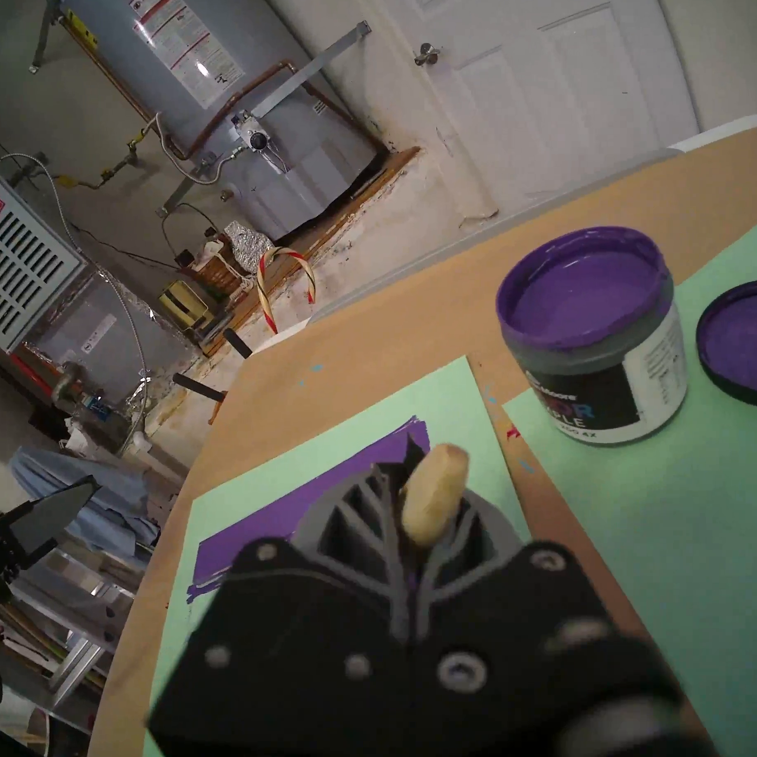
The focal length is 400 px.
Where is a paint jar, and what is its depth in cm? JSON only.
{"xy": [587, 310], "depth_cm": 16.5}
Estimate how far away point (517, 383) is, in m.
0.243
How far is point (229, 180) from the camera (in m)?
1.451
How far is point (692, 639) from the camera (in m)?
0.116
